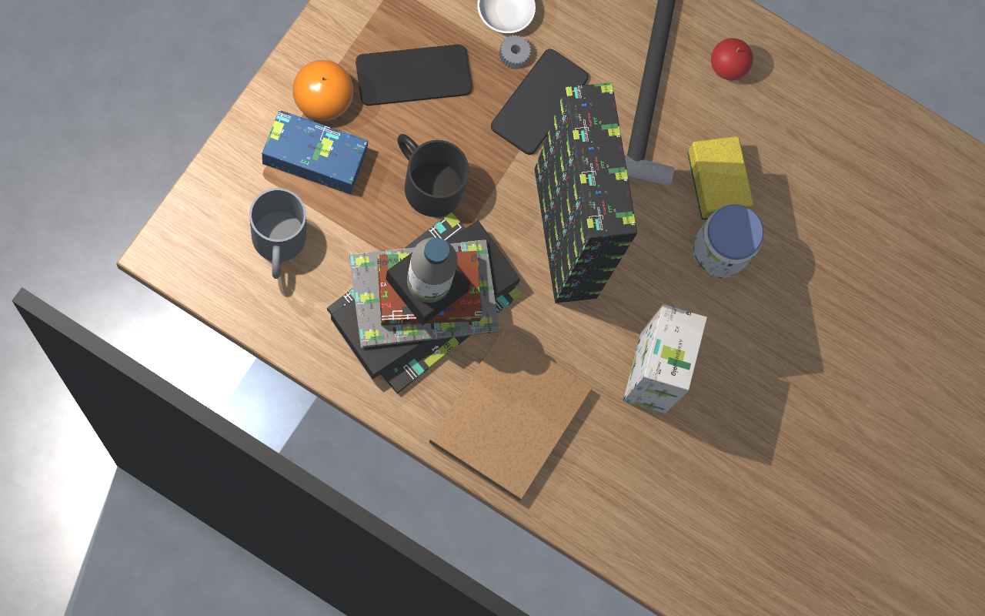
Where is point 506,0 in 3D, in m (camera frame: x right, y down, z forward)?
(0.020, -0.440, 2.465)

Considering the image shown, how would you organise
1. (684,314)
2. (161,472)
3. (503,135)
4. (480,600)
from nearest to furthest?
(480,600)
(684,314)
(503,135)
(161,472)

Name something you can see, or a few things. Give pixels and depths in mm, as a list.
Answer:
- gear (512, 57): 2425 mm
- phone (537, 102): 2425 mm

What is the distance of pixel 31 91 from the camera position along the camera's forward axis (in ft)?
10.906

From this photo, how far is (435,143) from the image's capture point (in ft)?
7.612

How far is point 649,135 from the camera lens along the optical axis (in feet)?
7.952

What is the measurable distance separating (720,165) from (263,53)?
129.5 centimetres

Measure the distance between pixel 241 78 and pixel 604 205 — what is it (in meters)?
1.475

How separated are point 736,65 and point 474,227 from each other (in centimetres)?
44.4

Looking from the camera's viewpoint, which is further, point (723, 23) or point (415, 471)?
point (415, 471)

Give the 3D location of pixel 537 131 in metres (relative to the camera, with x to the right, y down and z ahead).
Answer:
(0.063, -0.247, 2.413)

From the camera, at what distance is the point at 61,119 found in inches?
130.55

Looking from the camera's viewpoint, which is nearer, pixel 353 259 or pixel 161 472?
pixel 353 259

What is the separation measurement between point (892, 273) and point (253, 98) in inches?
36.50

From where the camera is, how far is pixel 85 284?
323.9cm

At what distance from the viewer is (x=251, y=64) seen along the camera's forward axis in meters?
3.385

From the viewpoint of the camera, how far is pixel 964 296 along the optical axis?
242.6 cm

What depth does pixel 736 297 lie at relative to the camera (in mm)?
2391
